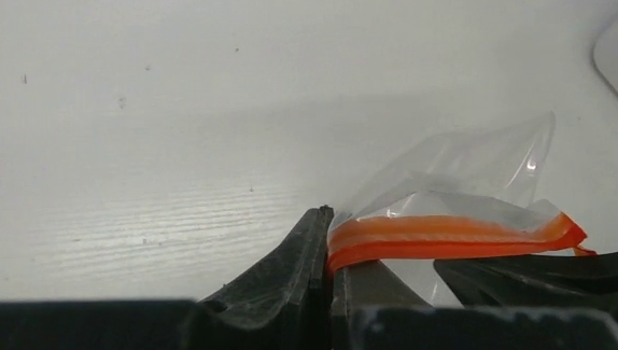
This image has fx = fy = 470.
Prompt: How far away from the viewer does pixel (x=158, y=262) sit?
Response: 14.7 in

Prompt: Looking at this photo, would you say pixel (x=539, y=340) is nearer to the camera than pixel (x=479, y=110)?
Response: yes

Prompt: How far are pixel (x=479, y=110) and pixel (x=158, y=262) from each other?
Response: 12.6 in

